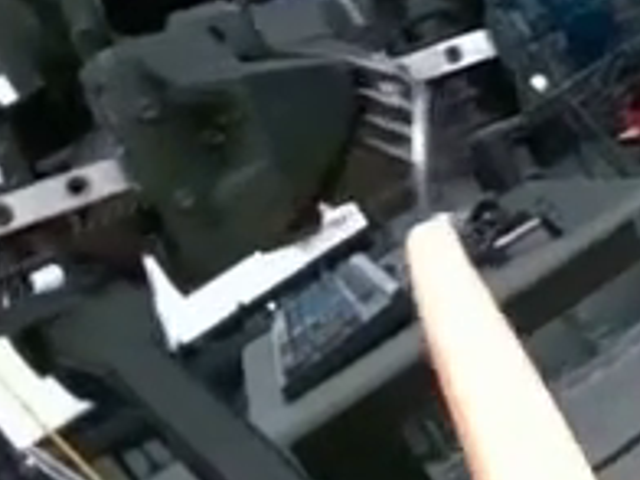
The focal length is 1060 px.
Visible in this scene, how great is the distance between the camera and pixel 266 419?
1037 millimetres

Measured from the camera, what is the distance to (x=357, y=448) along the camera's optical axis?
3.218 feet

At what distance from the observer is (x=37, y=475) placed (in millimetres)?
3117

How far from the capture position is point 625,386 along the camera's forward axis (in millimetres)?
3318

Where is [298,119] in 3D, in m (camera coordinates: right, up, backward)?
(-0.003, 0.029, -0.272)

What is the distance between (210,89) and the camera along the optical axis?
0.292m

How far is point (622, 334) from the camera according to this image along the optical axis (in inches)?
142.25

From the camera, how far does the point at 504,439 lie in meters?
0.110

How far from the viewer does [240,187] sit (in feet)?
0.986

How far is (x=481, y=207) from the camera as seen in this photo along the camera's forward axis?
123.2 cm

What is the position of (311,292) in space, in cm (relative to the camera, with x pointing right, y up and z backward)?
(-0.4, -6.6, -136.2)

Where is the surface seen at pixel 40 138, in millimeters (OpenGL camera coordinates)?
(-72, 26, -317)
